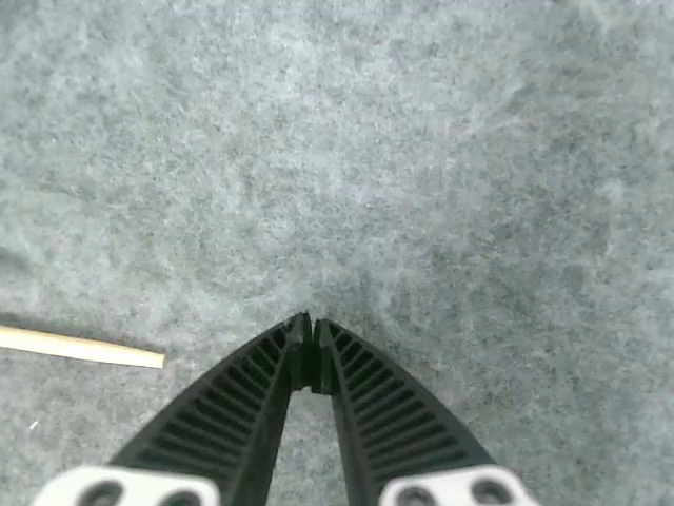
camera to the spot at (77, 367) distance pls 14.1 cm
camera to the spot at (142, 248) distance pls 14.3 cm
camera to the spot at (506, 27) distance pls 14.3 cm
